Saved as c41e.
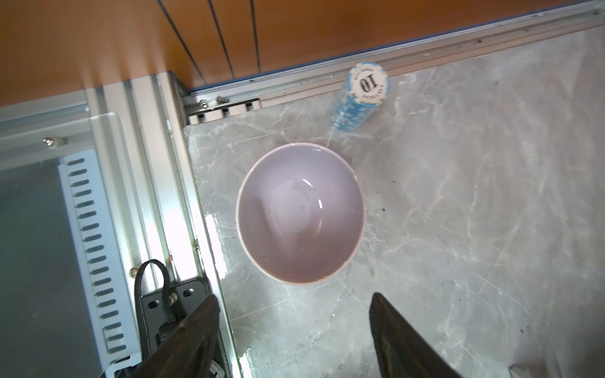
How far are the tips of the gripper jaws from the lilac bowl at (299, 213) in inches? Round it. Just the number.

6

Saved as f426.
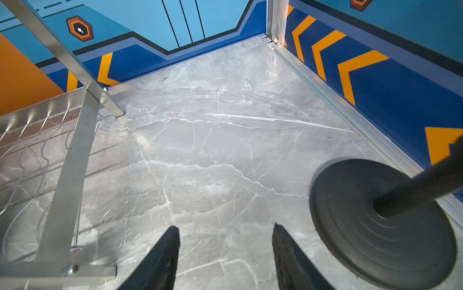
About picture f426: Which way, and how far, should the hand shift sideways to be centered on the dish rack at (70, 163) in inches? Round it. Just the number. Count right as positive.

-8

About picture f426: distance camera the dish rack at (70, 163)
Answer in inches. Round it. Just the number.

8

